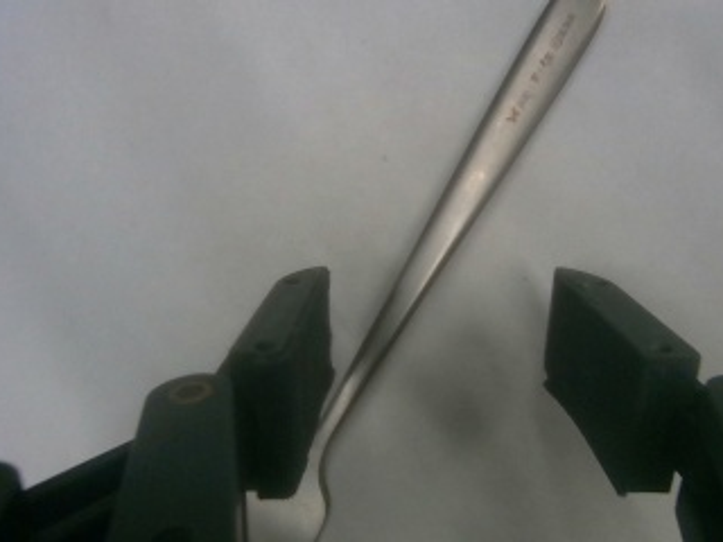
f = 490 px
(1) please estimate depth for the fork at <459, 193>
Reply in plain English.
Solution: I'd say 4.5 inches.
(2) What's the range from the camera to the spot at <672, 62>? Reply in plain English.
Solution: Approximately 4.3 inches.
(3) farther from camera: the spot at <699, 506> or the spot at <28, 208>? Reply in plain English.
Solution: That would be the spot at <28, 208>.
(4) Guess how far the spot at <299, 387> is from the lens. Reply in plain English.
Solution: 2.9 inches, roughly.
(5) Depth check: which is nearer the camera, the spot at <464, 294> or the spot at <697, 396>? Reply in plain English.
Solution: Should be the spot at <697, 396>.
